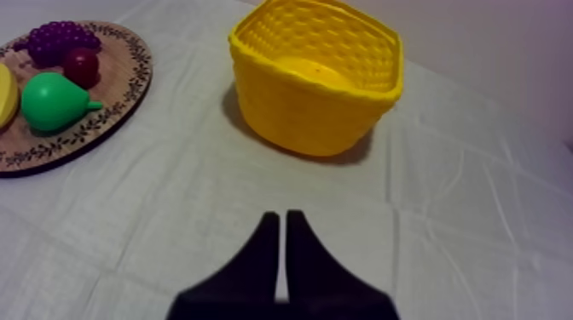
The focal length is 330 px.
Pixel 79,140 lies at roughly 282 millimetres from the camera.
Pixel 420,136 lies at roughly 448 millimetres from the camera.
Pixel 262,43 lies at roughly 396 millimetres from the camera.
